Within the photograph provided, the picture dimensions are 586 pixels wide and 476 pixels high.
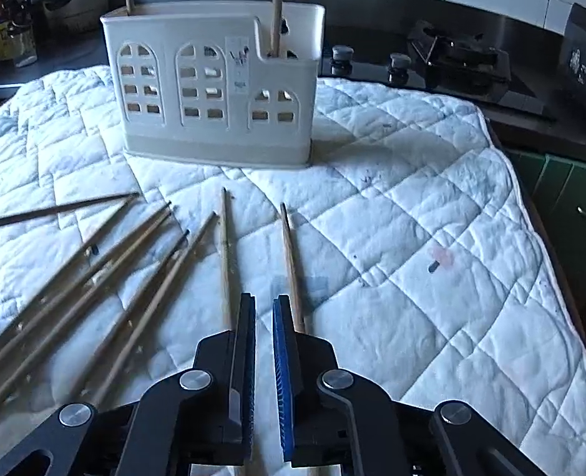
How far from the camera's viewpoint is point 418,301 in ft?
0.828

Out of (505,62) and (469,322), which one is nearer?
(469,322)

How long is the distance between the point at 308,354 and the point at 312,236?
204 millimetres

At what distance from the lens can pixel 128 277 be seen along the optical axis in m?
0.249

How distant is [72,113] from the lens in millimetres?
434

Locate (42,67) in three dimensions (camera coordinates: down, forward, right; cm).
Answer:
(-37.6, 66.0, -55.4)

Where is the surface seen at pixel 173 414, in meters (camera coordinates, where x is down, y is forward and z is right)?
(0.034, 0.064, -0.022)

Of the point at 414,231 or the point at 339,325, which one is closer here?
the point at 339,325

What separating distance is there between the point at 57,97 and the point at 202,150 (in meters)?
0.324

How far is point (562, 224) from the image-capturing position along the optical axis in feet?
2.124

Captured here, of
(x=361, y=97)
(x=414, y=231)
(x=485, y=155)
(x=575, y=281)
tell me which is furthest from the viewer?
(x=575, y=281)

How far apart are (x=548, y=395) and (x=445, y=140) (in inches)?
12.15

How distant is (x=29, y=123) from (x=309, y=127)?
0.384m

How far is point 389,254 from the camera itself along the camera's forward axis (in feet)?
0.926

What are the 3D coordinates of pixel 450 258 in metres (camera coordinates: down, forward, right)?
(0.017, 0.282, 0.123)

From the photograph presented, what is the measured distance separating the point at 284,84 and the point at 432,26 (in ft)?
2.284

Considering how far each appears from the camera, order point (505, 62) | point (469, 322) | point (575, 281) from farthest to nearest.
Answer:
point (575, 281) → point (505, 62) → point (469, 322)

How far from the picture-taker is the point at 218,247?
277 mm

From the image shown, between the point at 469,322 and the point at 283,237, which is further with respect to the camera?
the point at 283,237

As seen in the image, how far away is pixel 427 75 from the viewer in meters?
0.658

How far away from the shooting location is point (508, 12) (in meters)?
0.827

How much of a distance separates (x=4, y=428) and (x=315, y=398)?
199 mm

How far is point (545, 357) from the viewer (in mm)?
215
